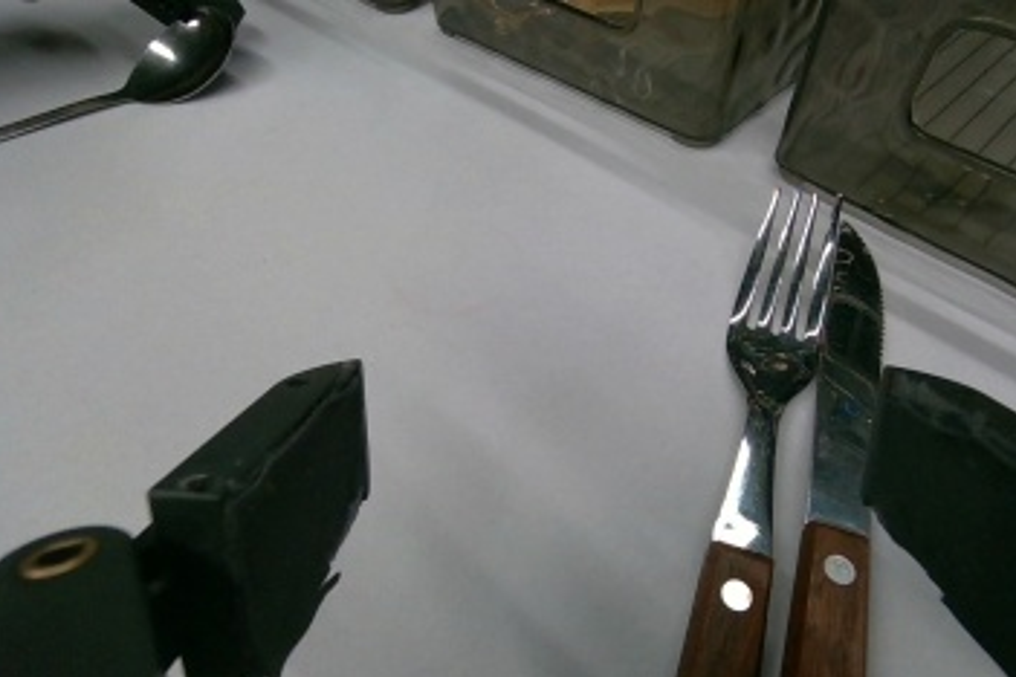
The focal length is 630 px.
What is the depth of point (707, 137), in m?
0.220
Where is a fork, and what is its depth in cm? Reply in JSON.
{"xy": [771, 339], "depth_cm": 16.7}
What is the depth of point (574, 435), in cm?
15.2
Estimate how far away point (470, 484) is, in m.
0.144
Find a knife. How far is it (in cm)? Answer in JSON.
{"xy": [826, 620], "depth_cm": 11.7}
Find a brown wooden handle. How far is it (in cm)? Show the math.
Location: (725, 632)
Edges: (694, 617), (762, 630)
Span in the image = √((762 - 694)² + (630 - 617)²) = 69 px
Actual span ≈ 1.3 cm
Depth = focal length × actual span / span in the image = 630 × 1.3 / 69 = 11.9 cm
